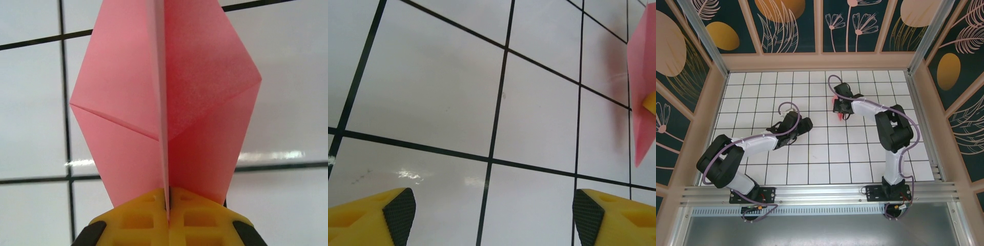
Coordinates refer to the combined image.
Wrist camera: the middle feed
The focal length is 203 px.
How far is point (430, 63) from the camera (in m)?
0.146
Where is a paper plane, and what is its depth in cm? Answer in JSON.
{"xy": [643, 77], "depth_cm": 22.4}
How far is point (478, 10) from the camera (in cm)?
17.3
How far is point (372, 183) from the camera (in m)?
0.119
